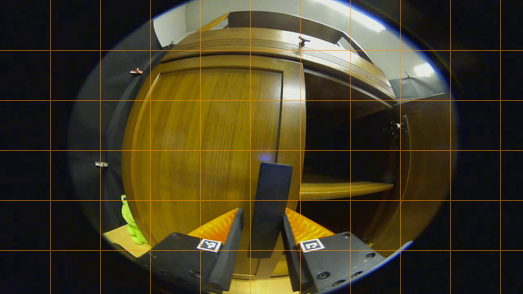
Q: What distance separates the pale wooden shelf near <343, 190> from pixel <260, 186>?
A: Roughly 6.3 inches.
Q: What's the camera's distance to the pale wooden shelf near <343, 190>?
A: Roughly 7.0 inches.
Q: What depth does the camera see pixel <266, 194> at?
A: Roughly 4.4 inches.
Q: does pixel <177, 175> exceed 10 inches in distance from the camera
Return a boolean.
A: False
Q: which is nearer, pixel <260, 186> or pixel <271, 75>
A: Pixel <260, 186>.
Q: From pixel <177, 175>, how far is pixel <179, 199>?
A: Roughly 1.5 inches.
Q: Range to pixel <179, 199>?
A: Roughly 5.4 inches.
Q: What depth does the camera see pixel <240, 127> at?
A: Roughly 5.9 inches.
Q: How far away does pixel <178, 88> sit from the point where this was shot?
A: Roughly 5.8 inches.
